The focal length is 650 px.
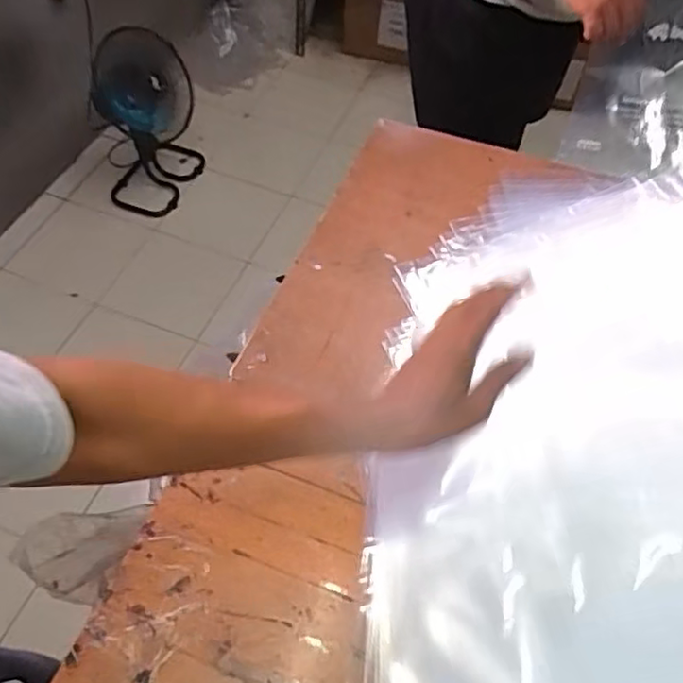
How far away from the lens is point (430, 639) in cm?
52.5

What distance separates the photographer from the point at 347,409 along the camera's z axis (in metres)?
0.470

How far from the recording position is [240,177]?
6.246ft

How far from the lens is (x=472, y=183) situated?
82.2 centimetres

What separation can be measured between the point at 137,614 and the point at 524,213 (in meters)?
0.604

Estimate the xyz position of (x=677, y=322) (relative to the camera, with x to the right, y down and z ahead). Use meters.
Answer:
(0.343, -0.017, 0.670)

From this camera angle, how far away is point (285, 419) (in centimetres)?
45.4

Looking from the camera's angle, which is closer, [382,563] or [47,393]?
[47,393]

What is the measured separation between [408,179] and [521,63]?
0.445 m

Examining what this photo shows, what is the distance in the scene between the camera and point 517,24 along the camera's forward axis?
1.041 meters

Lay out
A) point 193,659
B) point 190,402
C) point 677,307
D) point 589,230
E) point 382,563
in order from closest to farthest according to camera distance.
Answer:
1. point 190,402
2. point 193,659
3. point 382,563
4. point 677,307
5. point 589,230

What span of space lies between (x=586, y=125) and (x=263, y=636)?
0.963 m

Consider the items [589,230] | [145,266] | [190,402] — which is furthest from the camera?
[145,266]

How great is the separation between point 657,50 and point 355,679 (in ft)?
3.368

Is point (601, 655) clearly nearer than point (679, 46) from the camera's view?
Yes

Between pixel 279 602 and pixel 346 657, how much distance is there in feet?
0.230

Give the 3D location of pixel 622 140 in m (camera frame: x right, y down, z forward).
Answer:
(0.452, -0.321, 1.071)

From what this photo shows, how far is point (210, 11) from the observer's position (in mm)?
2146

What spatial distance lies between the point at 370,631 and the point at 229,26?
207.8 centimetres

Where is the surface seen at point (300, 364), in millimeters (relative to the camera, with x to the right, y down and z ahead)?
(-43, 25, 667)

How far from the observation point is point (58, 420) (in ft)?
1.114

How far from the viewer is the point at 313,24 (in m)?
2.339

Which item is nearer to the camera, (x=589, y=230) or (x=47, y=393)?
(x=47, y=393)
